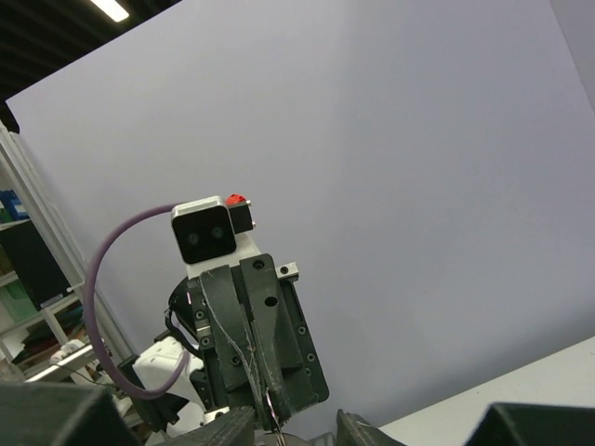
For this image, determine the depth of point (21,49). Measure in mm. 2413 mm
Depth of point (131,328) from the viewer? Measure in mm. 745 mm
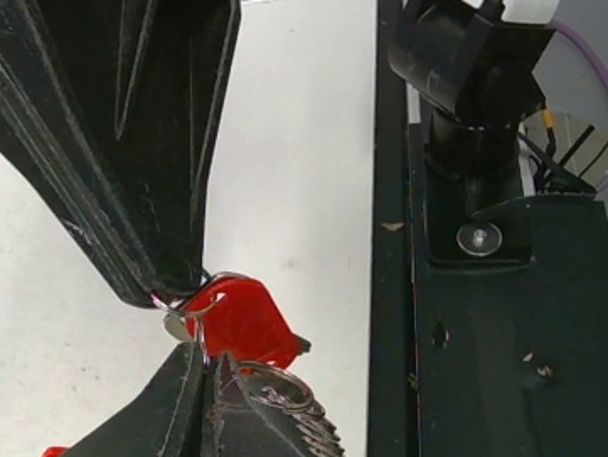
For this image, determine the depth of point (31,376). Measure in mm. 469 mm
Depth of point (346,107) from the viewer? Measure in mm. 606 mm
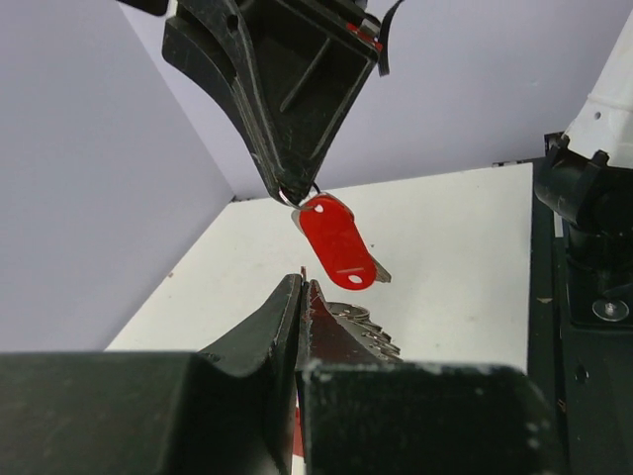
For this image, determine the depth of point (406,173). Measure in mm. 838 mm
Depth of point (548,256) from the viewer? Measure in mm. 503 mm
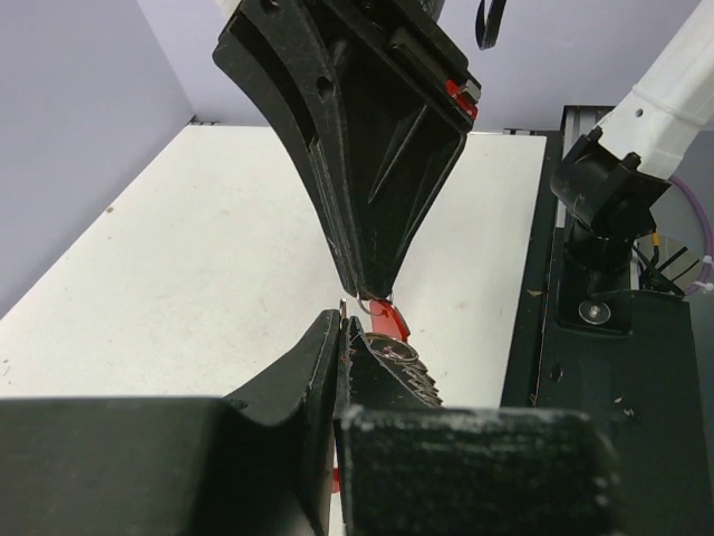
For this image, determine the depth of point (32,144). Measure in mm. 661 mm
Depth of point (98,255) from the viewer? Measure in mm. 699 mm
